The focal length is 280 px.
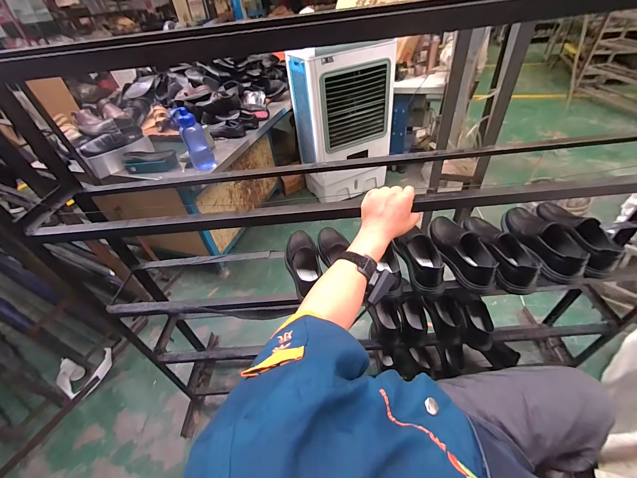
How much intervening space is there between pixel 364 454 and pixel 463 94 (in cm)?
217.6

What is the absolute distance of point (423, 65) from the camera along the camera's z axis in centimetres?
216.6

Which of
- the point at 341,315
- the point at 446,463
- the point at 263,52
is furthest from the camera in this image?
the point at 263,52

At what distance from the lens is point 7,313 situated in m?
1.151

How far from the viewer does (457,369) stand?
43.90 inches

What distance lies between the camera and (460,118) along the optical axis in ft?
6.211

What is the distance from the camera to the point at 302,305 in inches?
17.10

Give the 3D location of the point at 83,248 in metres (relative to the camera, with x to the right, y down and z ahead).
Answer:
(-1.280, 0.050, 1.511)

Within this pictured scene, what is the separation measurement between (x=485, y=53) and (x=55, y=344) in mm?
2920

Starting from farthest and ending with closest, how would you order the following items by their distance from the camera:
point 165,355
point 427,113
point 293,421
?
point 427,113 → point 165,355 → point 293,421

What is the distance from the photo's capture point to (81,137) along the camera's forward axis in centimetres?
144.2

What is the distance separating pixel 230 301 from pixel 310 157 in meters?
1.479

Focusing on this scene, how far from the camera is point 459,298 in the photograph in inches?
39.08

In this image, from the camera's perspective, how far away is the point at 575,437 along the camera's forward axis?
18.11 inches

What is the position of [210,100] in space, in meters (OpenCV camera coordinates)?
(-0.621, -0.797, 1.594)

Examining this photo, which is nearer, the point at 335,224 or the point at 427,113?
the point at 335,224

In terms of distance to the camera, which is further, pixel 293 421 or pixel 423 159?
pixel 423 159

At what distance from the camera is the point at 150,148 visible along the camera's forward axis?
1.514 meters

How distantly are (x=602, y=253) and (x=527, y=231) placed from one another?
15.9cm

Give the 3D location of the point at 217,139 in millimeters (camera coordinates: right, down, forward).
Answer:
(-553, -548, 1527)

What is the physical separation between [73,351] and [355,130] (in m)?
2.051

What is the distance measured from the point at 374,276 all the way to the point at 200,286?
1.454m

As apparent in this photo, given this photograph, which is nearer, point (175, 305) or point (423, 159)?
point (423, 159)
